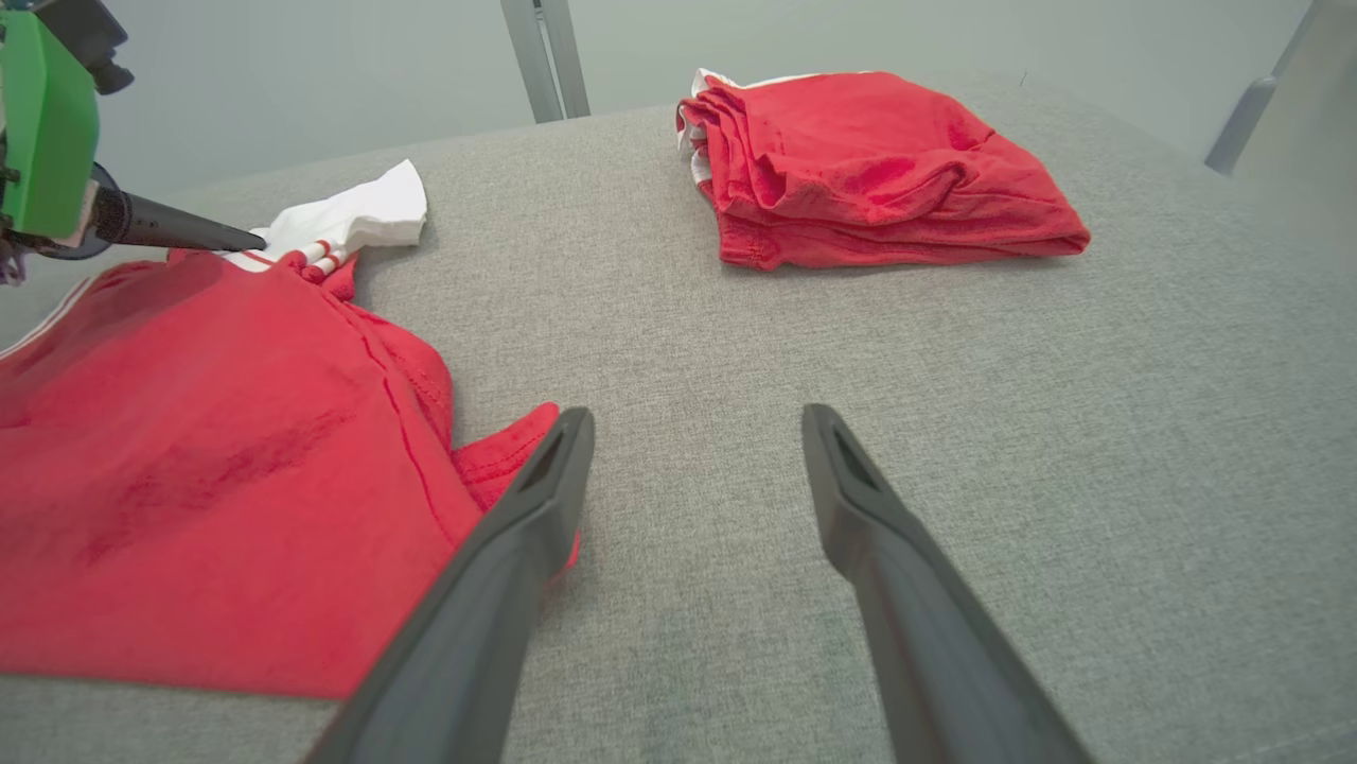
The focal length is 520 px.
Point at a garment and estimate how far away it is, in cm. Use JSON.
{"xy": [855, 173], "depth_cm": 21.3}
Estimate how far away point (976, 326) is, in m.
0.216
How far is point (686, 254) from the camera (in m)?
0.257
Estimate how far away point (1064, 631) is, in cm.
14.8
